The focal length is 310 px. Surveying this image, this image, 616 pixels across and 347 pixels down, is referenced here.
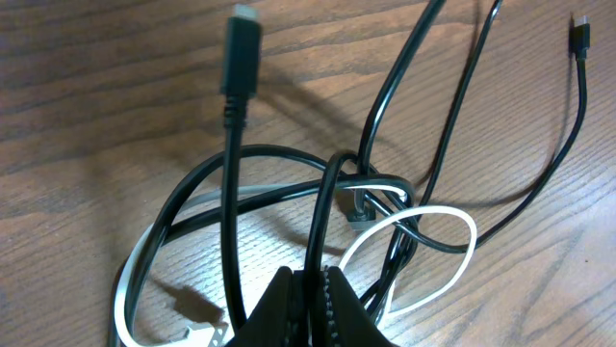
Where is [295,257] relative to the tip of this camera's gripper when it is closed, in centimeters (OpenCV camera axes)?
(-0.8, 1.5, 8.7)

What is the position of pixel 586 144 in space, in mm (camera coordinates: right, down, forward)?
(227, -24, 254)

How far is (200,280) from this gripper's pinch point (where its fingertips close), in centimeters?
9.4

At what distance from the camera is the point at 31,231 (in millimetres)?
142

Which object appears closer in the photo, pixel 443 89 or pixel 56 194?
pixel 56 194

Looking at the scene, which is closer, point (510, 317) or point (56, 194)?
point (56, 194)

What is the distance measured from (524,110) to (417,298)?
6.25 inches

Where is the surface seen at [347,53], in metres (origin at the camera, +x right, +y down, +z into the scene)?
(0.022, -0.071, 0.185)

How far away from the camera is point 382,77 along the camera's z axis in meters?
0.193

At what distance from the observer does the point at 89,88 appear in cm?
14.5

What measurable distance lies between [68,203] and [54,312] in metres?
0.052

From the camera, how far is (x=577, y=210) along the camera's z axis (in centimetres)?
25.5

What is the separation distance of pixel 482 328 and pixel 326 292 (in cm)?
21.4

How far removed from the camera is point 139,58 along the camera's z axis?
5.94 inches

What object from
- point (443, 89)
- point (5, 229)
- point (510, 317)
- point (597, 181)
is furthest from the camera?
point (597, 181)

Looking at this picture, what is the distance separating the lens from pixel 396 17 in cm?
19.3

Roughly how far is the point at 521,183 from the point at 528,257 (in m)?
0.060

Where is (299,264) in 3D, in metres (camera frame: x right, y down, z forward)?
(-0.006, 0.053, 0.183)

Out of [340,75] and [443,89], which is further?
[443,89]

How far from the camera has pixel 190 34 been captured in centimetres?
15.7

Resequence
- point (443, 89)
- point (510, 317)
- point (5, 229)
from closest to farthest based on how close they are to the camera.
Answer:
point (5, 229), point (443, 89), point (510, 317)

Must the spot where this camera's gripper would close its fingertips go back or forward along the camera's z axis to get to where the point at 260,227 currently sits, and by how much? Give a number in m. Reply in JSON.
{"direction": "forward", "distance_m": 0.080}

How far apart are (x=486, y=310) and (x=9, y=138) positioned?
304mm

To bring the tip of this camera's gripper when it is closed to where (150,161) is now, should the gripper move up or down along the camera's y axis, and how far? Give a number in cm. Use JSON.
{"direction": "up", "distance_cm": 4.0}

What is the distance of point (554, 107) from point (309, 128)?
20.1cm

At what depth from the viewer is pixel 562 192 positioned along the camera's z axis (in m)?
0.249

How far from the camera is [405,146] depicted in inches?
7.90
